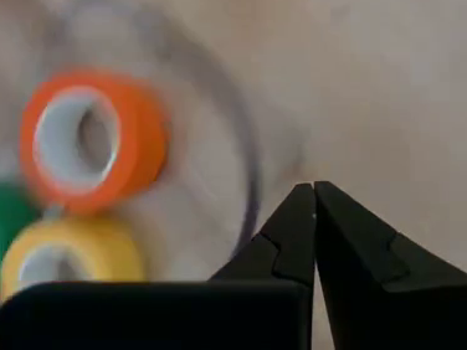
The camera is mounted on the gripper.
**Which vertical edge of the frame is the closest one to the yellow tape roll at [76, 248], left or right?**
left

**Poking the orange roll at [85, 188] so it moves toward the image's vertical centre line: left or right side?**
left

